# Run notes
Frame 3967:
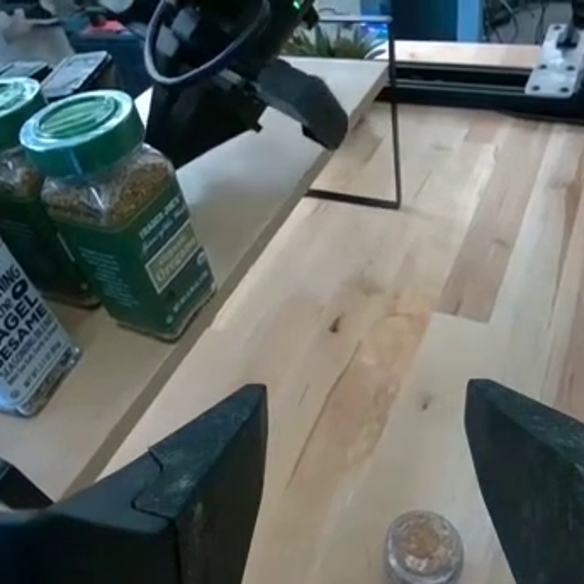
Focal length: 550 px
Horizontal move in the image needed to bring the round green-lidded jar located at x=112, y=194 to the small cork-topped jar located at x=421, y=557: right.
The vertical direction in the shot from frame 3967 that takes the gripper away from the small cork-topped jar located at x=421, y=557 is up.
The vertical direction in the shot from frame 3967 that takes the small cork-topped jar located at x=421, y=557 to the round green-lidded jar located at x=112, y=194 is up.
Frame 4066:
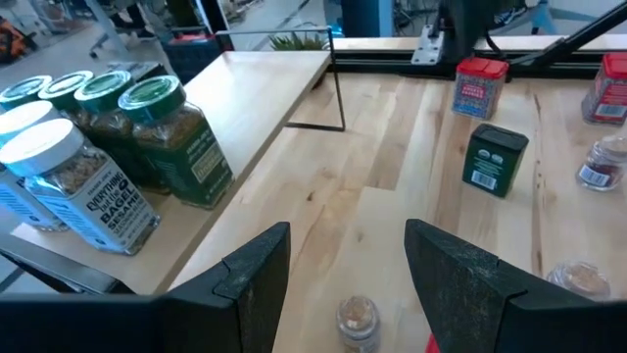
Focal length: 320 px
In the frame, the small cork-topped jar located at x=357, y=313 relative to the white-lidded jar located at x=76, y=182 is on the right.
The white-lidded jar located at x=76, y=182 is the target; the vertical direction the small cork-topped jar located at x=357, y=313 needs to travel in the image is up.
